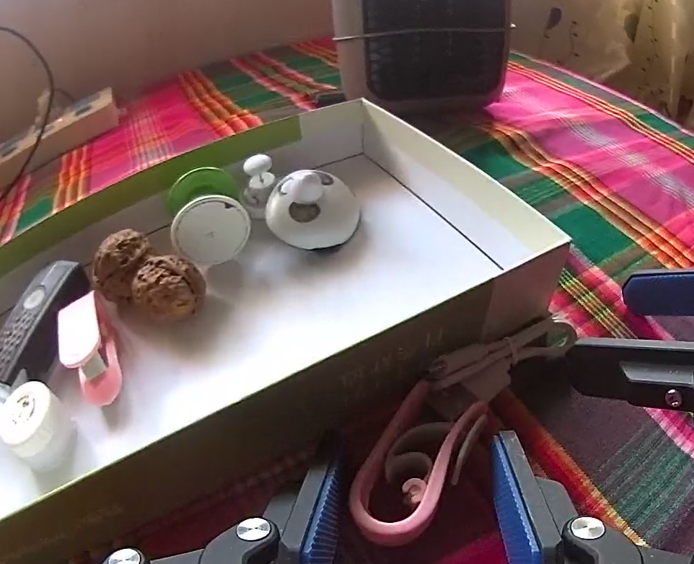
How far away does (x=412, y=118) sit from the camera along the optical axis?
0.282 meters

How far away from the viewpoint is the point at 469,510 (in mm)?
107

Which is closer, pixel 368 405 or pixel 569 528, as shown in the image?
pixel 569 528

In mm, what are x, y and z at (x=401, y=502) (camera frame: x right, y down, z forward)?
(13, 59, 108)

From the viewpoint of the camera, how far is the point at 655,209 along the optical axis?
20.4cm

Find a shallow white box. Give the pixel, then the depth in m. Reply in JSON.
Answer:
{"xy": [495, 244], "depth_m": 0.171}

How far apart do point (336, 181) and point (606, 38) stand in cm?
65.6

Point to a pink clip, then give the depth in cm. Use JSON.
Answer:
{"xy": [91, 348], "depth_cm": 12.9}

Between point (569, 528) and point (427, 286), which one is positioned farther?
point (427, 286)

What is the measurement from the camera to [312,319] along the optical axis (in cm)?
16.1

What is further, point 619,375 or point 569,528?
point 619,375

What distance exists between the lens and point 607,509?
100mm

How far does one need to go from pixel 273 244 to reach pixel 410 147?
3.01 inches

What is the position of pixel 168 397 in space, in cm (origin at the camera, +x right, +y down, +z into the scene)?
(-6.3, 3.8, 14.2)

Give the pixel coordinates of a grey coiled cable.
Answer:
[492,363]

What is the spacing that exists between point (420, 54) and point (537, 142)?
0.304 feet

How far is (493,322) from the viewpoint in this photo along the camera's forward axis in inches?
5.35

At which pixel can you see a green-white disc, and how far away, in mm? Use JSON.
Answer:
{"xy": [207, 226], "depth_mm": 174}

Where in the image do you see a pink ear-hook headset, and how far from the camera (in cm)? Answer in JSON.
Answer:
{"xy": [395, 533], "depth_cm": 9.2}

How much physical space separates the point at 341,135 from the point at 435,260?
98 mm

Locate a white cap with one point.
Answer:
(34, 424)

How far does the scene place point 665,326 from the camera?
5.74 inches

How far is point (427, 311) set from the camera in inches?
4.48
